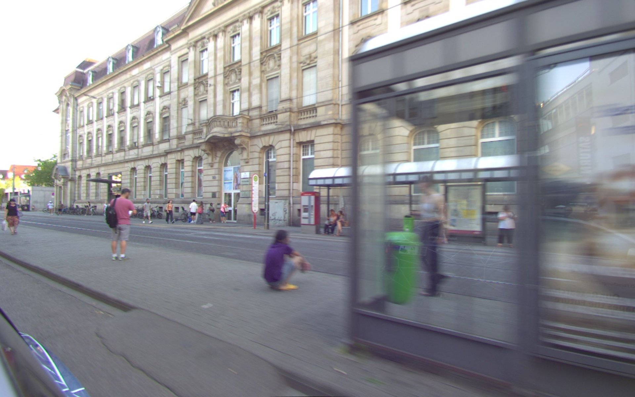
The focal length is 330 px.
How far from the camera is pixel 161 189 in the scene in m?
34.1

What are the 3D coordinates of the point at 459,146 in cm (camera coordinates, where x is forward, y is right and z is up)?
(1613, 720, 243)

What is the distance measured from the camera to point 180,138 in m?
30.8

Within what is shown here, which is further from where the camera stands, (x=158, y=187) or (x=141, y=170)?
(x=141, y=170)

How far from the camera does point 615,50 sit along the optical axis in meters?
1.86

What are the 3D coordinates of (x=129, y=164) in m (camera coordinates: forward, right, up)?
(38.06, -21.12, 3.63)

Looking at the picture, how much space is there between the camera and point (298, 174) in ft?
71.8

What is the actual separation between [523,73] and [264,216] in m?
21.5

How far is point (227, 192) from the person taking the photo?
86.1 ft

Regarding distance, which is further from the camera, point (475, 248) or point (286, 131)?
point (286, 131)

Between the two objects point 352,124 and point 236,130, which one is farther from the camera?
point 236,130

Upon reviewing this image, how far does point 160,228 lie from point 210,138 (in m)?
7.65

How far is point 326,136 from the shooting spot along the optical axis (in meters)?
20.3

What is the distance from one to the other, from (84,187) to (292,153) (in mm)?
39447

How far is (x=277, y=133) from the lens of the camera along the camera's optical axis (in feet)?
73.1

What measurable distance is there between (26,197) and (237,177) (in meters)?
60.8

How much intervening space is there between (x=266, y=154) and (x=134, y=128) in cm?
2287

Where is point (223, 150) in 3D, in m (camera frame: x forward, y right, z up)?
(26.00, -7.04, 3.59)

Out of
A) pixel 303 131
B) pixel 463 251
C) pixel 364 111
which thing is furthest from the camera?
pixel 303 131

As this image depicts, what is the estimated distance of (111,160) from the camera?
135 feet

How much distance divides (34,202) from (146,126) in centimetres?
4452

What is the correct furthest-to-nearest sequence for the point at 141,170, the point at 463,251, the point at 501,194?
1. the point at 141,170
2. the point at 501,194
3. the point at 463,251

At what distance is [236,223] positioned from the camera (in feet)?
79.7
